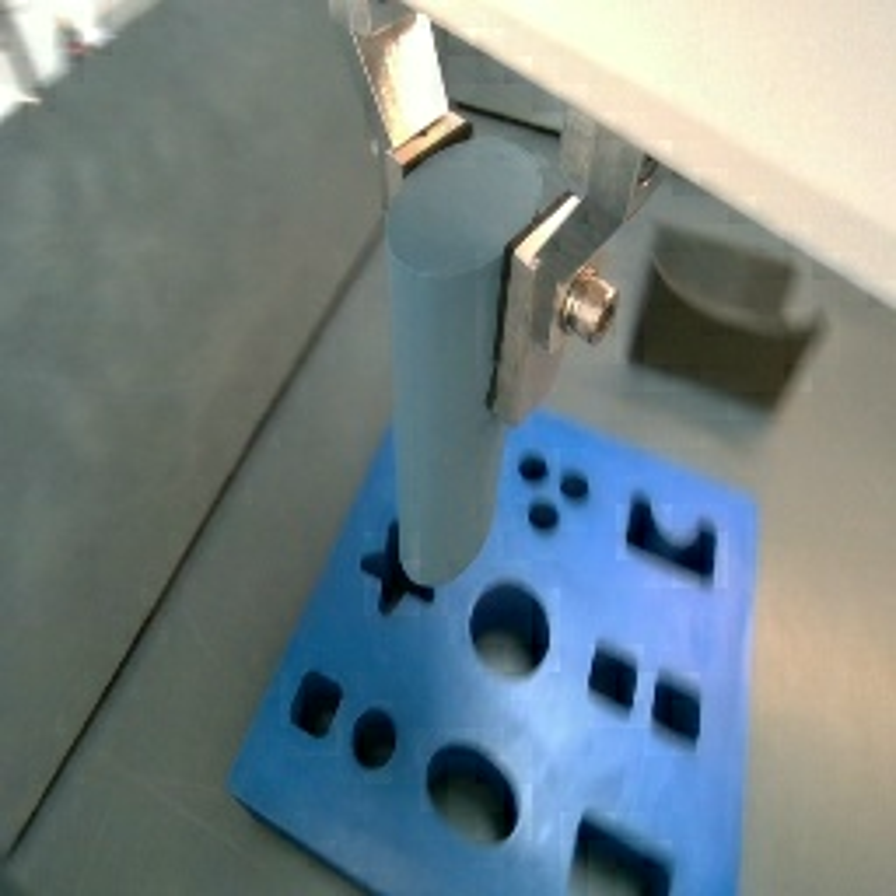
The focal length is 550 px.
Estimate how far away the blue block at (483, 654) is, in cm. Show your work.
Actual size ~ 24.0 cm
Endpoints: (290, 646), (745, 667)
Size in the image = sqrt((745 - 290)**2 + (667 - 646)**2) = 455 px
Depth = focal length * actual size / size in the image = 550 * 24.0 / 455 = 29.0 cm
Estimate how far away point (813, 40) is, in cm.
6.1
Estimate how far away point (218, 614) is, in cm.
35.3
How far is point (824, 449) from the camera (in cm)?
41.3
